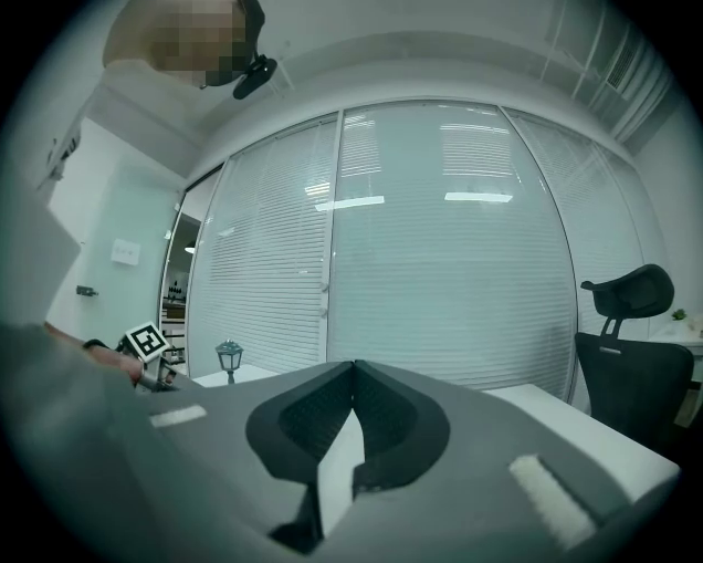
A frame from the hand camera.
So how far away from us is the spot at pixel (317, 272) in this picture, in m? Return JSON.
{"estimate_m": 0.671}
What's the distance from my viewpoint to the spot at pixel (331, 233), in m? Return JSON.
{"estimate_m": 0.671}
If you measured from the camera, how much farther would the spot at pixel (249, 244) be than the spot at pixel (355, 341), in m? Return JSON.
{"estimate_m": 0.219}
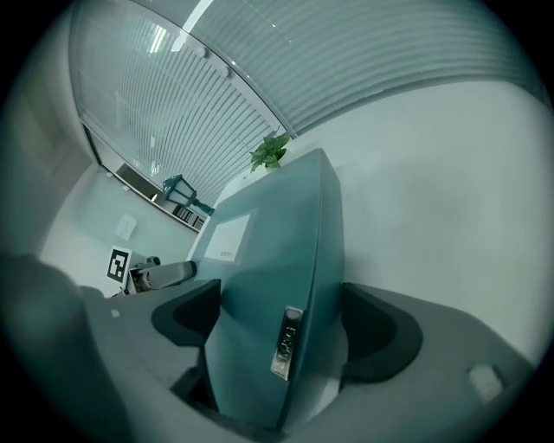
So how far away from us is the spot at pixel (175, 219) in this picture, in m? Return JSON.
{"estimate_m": 1.448}
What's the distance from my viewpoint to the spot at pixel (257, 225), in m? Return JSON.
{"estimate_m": 0.117}
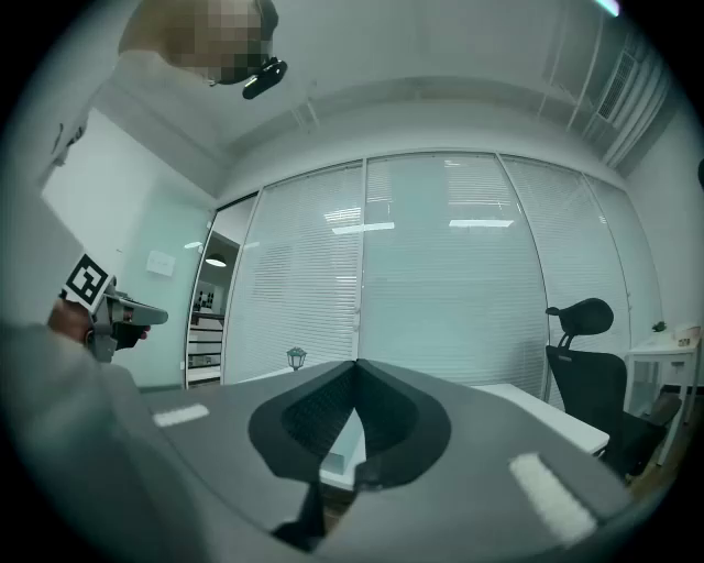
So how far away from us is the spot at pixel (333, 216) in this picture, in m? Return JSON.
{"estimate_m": 1.104}
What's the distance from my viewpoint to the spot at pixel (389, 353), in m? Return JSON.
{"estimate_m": 0.785}
